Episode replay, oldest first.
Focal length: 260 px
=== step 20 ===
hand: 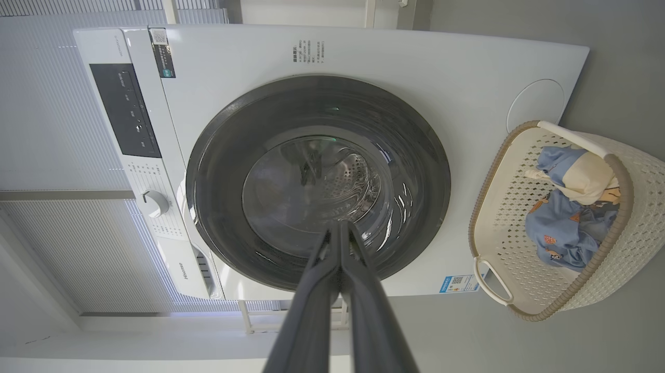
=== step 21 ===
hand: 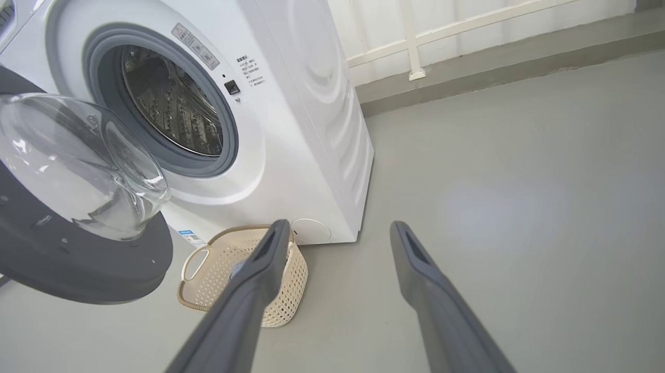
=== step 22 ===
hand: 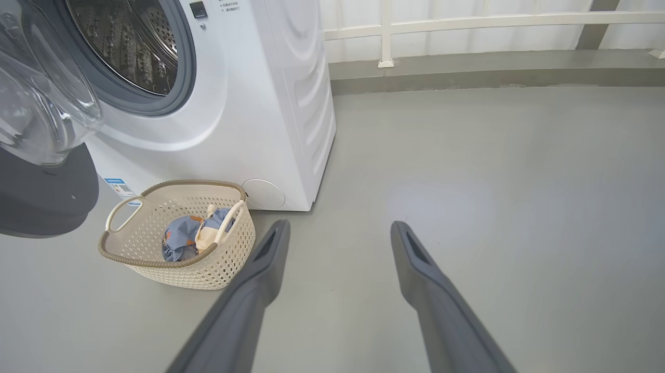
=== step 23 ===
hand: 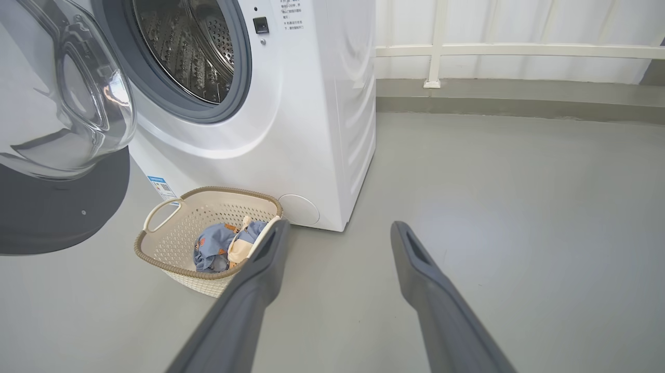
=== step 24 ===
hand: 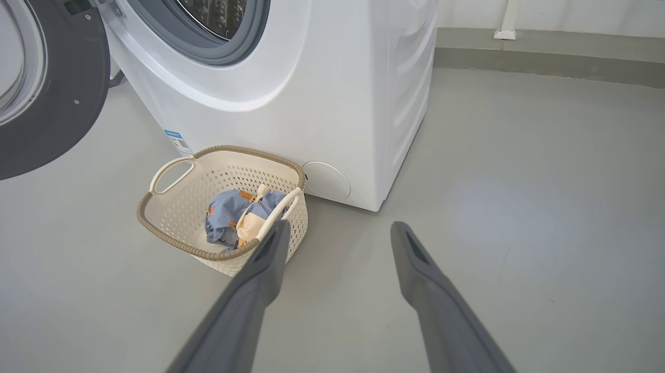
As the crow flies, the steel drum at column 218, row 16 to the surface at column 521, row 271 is 33 in.
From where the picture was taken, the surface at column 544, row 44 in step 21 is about 38 in away.
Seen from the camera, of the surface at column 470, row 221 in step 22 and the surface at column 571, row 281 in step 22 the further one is the surface at column 470, row 221 in step 22.
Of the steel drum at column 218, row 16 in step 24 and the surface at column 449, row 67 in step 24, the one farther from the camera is the surface at column 449, row 67 in step 24.
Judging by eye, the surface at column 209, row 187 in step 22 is 24 in from the camera.
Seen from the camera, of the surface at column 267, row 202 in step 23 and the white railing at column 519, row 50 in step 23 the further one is the white railing at column 519, row 50 in step 23.
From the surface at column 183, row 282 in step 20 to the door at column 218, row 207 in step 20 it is 10 in.
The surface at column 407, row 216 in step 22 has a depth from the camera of 24 in.
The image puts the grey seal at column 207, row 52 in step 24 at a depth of 17 in.
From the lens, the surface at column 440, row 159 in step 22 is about 29 in away.
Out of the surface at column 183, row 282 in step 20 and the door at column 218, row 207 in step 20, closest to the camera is the door at column 218, row 207 in step 20.
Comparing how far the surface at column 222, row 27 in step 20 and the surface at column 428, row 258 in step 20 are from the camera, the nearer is the surface at column 222, row 27 in step 20.
